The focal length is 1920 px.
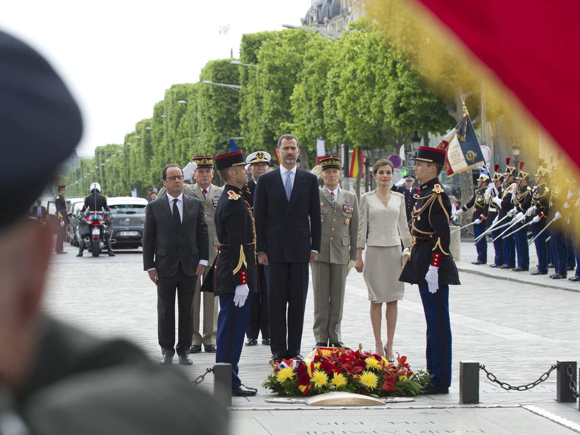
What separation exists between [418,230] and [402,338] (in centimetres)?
591

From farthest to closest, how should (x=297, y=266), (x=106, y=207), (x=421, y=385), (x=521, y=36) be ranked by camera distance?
(x=106, y=207) > (x=297, y=266) > (x=421, y=385) > (x=521, y=36)

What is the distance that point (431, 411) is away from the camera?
1401 cm

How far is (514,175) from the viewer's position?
44.6 metres

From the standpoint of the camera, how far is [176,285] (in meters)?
18.7

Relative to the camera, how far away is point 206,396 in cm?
124

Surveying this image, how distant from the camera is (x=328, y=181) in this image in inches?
803

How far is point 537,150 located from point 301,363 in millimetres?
13619

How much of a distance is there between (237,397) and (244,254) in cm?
128

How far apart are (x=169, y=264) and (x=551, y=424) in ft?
20.1

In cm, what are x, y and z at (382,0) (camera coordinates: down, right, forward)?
(-18, 8, 158)

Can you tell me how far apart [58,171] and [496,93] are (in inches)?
26.4

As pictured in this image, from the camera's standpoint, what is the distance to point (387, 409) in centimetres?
1423

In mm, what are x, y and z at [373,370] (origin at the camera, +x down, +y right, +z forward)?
(1224, 669, 15289)

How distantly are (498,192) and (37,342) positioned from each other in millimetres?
48702

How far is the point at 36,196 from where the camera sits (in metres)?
1.27

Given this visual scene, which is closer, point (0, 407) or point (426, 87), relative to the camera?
point (0, 407)

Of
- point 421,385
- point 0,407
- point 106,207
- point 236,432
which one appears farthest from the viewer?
point 106,207

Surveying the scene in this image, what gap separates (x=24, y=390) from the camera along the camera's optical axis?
3.91ft

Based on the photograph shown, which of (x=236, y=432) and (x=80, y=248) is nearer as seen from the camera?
(x=236, y=432)

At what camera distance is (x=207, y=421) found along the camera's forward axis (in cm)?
120

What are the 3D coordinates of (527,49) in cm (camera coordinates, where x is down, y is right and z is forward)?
(-15, 21, 172)

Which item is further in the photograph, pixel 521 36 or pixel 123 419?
pixel 521 36
